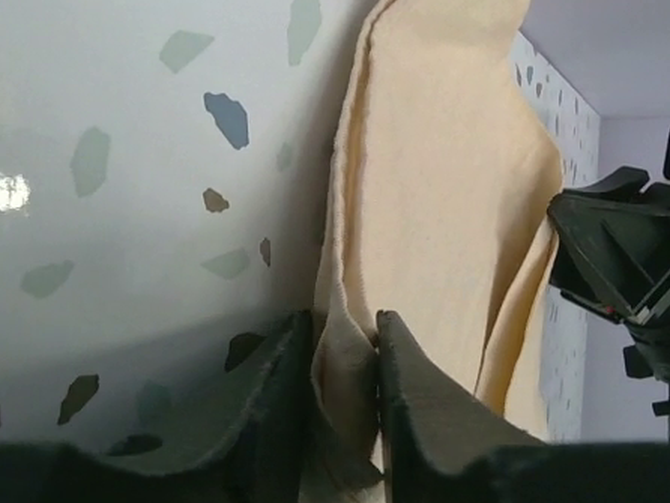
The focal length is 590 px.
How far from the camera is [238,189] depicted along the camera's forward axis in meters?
0.128

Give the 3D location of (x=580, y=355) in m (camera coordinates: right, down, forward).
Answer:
(0.306, 0.129, 0.714)

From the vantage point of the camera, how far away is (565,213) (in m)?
0.311

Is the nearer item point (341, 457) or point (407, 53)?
point (341, 457)

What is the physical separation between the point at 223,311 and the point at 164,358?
0.017 meters

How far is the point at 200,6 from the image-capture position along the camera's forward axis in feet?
0.371

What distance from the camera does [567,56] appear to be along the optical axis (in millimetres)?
393

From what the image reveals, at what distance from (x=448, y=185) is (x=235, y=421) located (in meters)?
0.160

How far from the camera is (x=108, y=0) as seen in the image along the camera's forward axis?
3.77 inches

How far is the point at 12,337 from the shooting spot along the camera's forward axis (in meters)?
0.088

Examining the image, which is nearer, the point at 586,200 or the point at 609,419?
the point at 586,200

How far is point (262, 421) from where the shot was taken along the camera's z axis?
8.9 centimetres

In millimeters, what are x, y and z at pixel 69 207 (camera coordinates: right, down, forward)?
(-41, -7, 94)

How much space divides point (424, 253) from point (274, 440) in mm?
120

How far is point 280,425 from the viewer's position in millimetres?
107

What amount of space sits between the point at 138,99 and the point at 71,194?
0.069ft

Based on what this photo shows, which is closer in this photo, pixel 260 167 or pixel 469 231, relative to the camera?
pixel 260 167

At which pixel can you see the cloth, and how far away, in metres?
(458, 113), 0.227 metres
